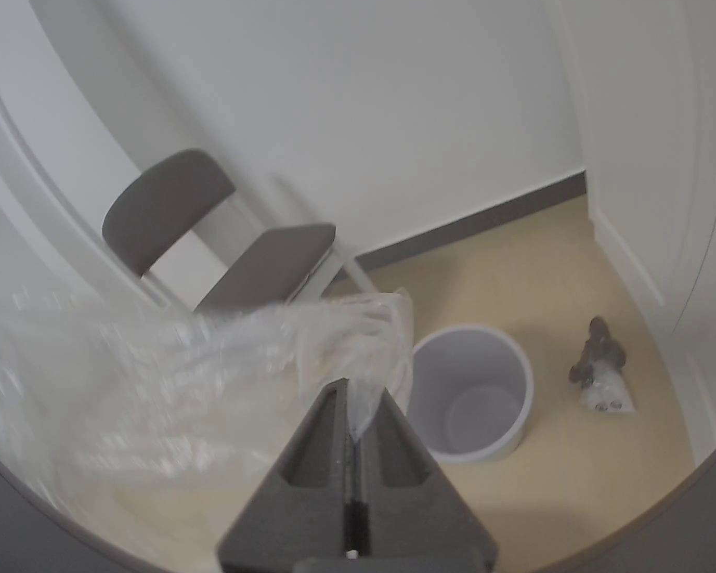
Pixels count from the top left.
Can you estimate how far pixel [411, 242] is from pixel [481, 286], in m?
Somewhere around 0.321 meters.
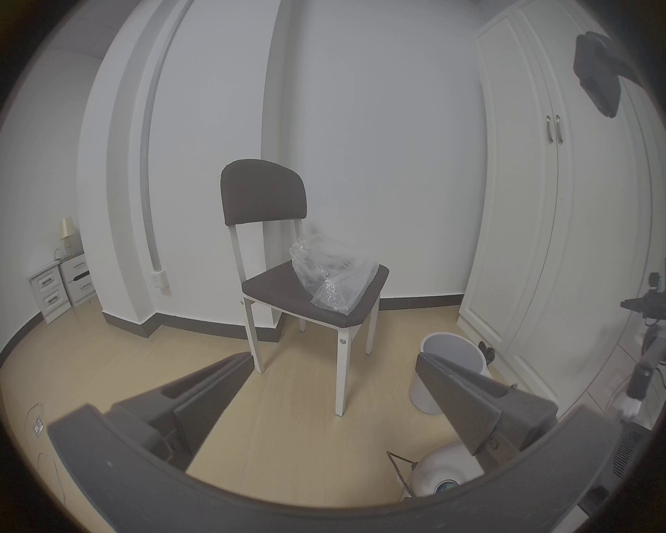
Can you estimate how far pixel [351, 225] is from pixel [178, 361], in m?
Somewhere around 1.134 meters.
